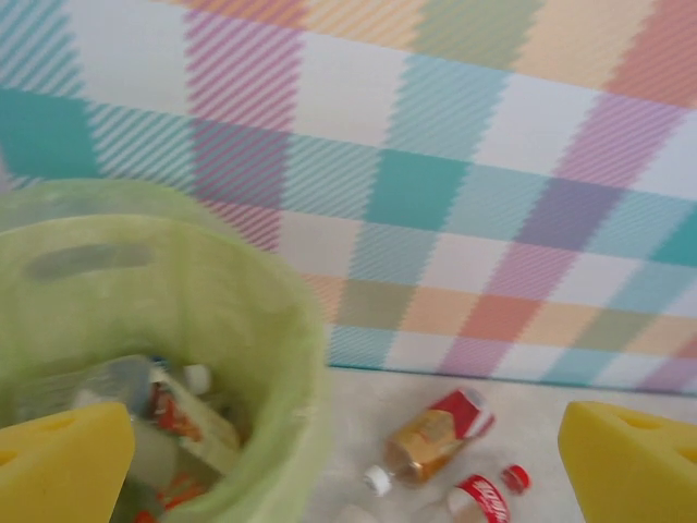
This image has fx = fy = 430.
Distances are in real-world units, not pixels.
How far off is point (526, 499) from point (171, 412)? Reply in plain English.
Answer:
Going straight from point (171, 412) to point (526, 499) covers 46.4 centimetres.
Of the two, point (630, 298) and point (562, 141), which one is farther back? Reply in plain English.
Answer:
Between point (630, 298) and point (562, 141), the greater distance from the camera belongs to point (630, 298).
Find the real distance, not the image one, between point (672, 76) and point (639, 23). Reply in plain English.
Answer:
The real-world distance between point (672, 76) and point (639, 23) is approximately 6.4 centimetres.
